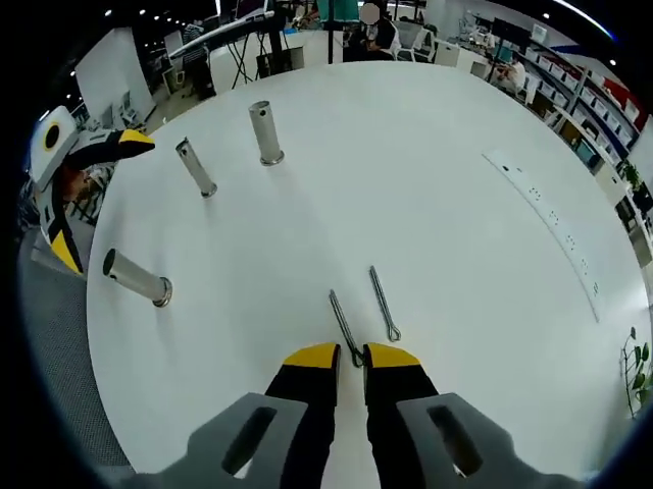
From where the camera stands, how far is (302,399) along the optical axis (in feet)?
0.210

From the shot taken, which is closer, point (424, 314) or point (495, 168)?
point (424, 314)

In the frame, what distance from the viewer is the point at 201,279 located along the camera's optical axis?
0.142 meters

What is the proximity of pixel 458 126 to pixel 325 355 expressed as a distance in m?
0.338

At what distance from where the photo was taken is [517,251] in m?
0.153

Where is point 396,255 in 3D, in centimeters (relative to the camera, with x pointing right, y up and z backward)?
(4.1, -0.4, -15.2)

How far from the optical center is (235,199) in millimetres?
178

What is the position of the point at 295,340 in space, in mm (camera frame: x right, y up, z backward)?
(-28, -57, -124)

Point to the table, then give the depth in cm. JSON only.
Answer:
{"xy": [458, 121], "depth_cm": 25.9}

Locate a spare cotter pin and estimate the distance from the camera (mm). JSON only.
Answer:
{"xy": [385, 304], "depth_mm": 134}

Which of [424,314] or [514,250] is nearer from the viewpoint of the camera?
[424,314]

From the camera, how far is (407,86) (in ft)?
1.065

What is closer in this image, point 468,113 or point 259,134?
point 259,134

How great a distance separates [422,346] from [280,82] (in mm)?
494

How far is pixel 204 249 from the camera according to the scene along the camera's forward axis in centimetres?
15.4

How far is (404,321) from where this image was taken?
0.425ft

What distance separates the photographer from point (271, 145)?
0.584 feet

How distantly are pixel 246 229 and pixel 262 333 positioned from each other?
8.3 cm

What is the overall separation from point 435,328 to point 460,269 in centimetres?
5.1
